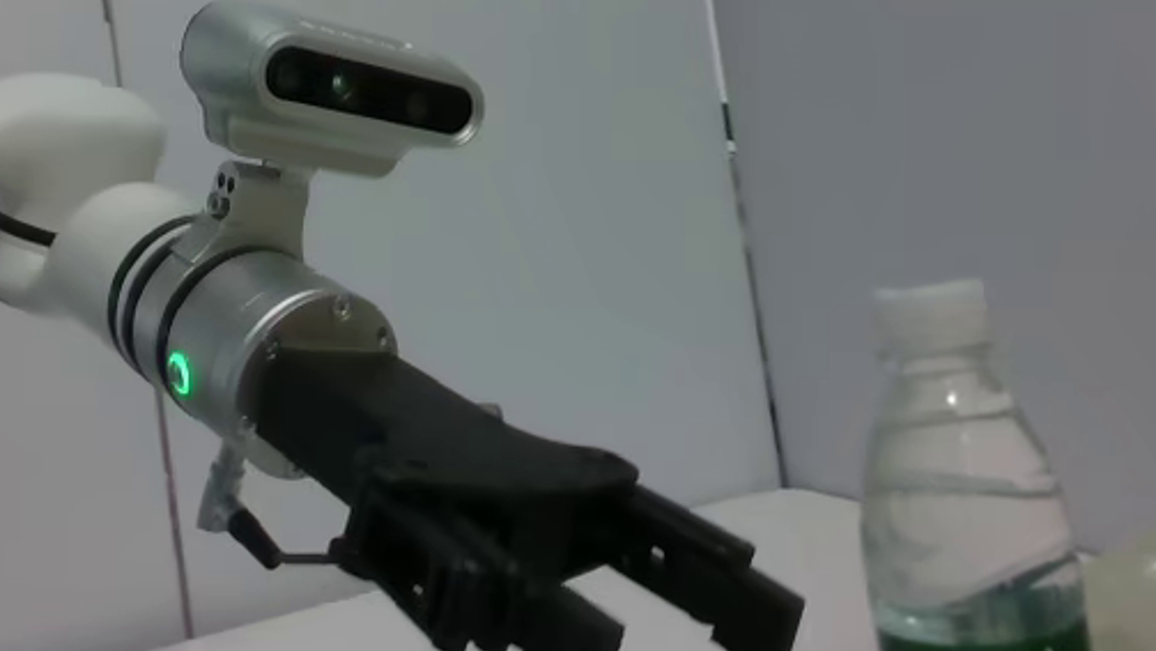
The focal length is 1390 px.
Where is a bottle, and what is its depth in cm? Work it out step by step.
Position in the image: (975, 525)
Edge pixels: (862, 498), (1054, 474)
Size in the image = √((1054 - 862)² + (498 - 474)²) = 193 px
Real size ≈ 5.3 cm
Distance = focal length × real size / size in the image = 1390 × 5.3 / 193 = 38.2 cm
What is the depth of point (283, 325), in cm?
40.7
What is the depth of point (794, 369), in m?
0.92
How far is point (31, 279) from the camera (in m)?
0.50
